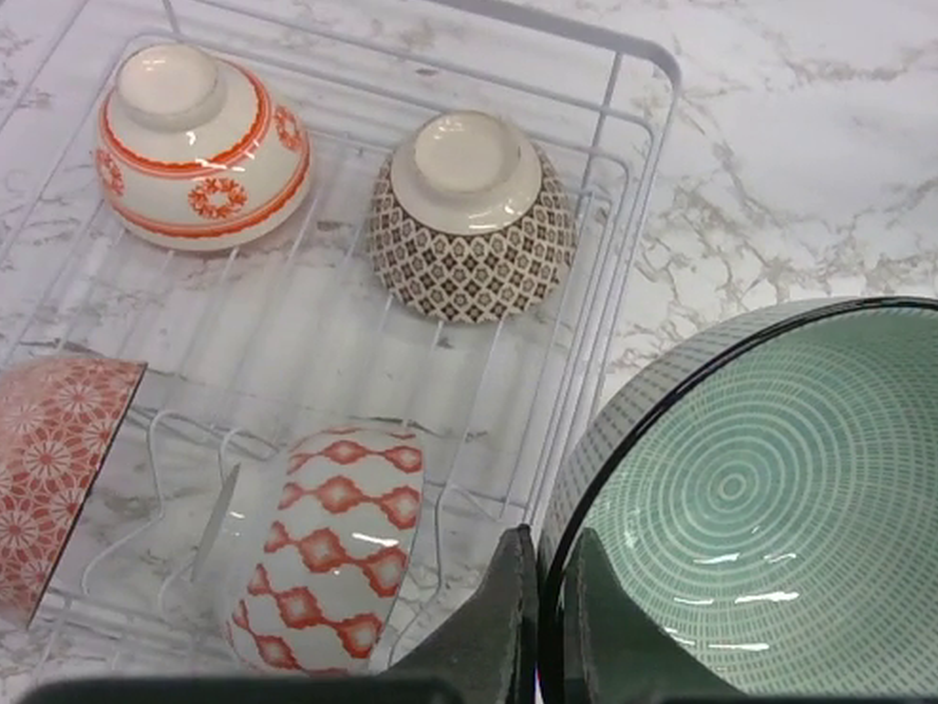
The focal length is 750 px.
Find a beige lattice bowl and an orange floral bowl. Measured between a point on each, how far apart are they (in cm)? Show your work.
Beige lattice bowl: at (469, 240), depth ~ 35.8 cm
Orange floral bowl: at (27, 458), depth ~ 25.4 cm
Gap in the image plane ~ 17.4 cm
Depth gap = 35.8 - 25.4 = 10.4 cm
Total distance = sqrt(gap in the image plane**2 + depth gap**2) = sqrt(17.4**2 + 10.4**2) = 20.3 cm
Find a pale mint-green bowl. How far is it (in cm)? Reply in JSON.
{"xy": [825, 488], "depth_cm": 17.2}
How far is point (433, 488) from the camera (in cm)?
39.2
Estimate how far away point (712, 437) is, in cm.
16.1
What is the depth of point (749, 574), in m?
0.175
